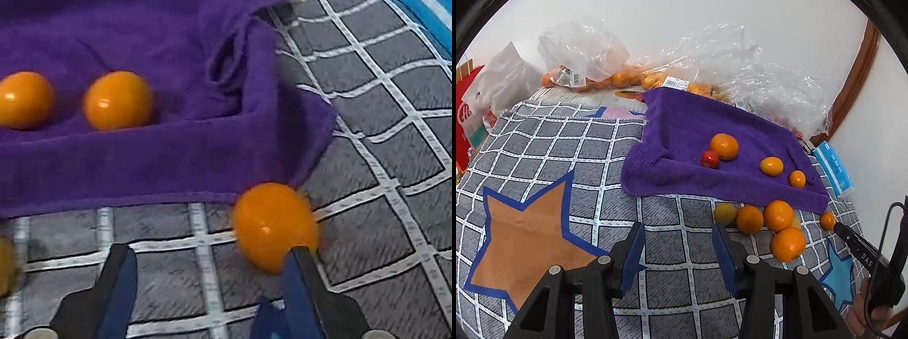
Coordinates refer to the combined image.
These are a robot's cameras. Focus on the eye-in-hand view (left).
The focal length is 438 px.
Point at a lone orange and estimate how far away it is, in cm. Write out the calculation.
Position in the image: (273, 224)
Edge pixels: (237, 245), (310, 204)
Apparent size = √((310 - 237)² + (245 - 204)²) = 84 px
True size ≈ 3.2 cm
Distance from the camera = focal length × true size / apparent size = 438 × 3.2 / 84 = 16.7 cm
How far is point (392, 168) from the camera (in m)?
0.19
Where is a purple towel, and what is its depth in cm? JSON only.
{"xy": [75, 33], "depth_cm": 31.1}
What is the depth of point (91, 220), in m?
0.19
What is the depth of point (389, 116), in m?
0.22
